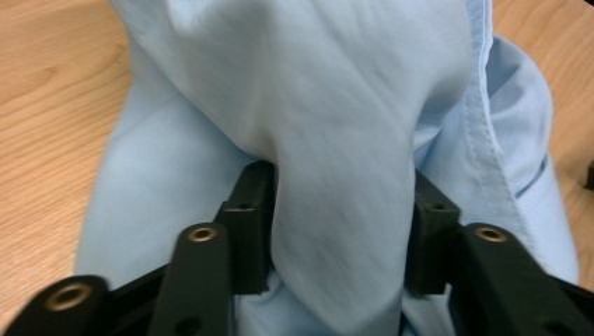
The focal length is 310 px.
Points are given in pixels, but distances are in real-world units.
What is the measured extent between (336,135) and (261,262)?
3.6 centimetres

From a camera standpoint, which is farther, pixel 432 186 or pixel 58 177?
pixel 58 177

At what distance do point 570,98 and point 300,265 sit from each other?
228mm

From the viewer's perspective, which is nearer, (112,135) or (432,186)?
(432,186)

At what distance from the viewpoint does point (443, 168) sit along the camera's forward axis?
3.98 inches

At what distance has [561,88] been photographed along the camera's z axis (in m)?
0.202

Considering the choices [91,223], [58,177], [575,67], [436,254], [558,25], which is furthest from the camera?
[558,25]

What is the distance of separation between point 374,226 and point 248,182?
0.119 feet

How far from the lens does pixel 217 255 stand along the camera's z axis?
6.1 cm

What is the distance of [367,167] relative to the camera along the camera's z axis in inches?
2.69

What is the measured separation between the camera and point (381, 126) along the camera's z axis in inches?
2.65

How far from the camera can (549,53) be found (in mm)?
219

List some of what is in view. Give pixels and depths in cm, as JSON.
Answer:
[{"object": "cloth", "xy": [336, 174], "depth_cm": 6.9}]

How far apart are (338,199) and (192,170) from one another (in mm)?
59

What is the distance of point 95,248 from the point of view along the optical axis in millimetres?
92

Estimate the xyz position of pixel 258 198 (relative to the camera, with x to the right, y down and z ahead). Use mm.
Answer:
(-10, 8, 77)

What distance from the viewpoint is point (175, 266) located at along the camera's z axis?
5.8 centimetres

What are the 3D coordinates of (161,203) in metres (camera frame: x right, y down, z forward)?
(-0.045, 0.012, 0.100)
